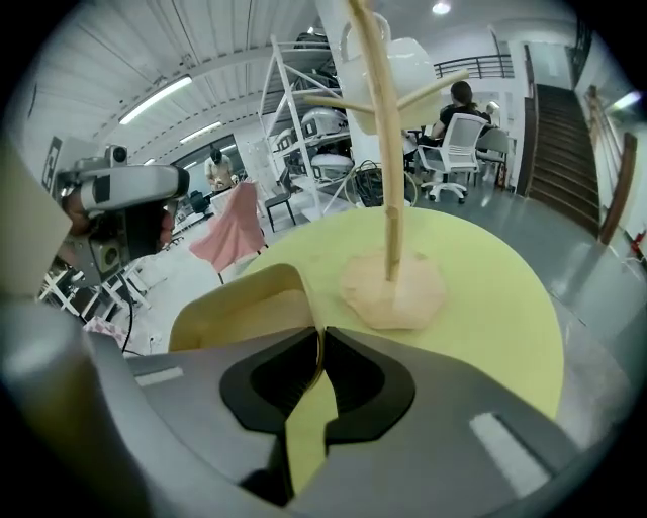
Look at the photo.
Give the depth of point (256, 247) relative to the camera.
50.2 inches
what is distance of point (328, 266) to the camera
11.1 inches
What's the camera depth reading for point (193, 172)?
157.9 inches
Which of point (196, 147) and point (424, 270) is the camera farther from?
point (196, 147)
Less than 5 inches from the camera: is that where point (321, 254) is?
no
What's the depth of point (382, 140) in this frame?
4.3 inches
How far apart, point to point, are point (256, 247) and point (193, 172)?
219.0 inches
